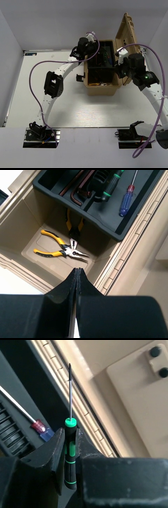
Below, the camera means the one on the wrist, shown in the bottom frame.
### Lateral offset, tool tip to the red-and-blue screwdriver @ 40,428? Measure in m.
Left by 0.046 m

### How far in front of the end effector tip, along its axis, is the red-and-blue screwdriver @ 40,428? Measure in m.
0.042 m

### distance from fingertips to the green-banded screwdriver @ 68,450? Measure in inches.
0.8 in

